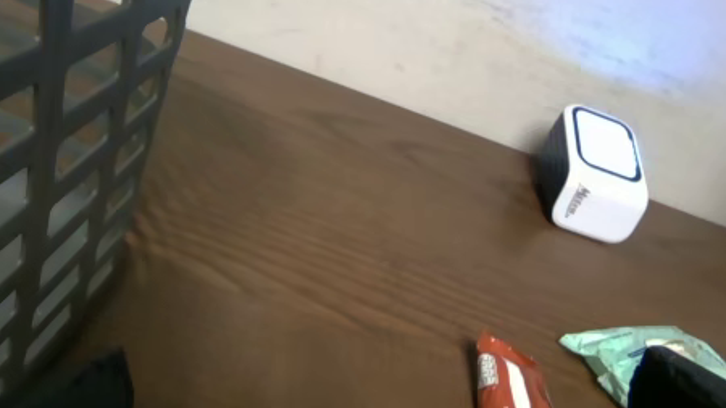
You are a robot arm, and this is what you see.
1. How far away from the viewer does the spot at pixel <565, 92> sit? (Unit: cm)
58 centimetres
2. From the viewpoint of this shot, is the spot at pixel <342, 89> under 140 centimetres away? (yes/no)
yes
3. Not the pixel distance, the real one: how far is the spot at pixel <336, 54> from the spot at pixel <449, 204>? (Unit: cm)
23 centimetres
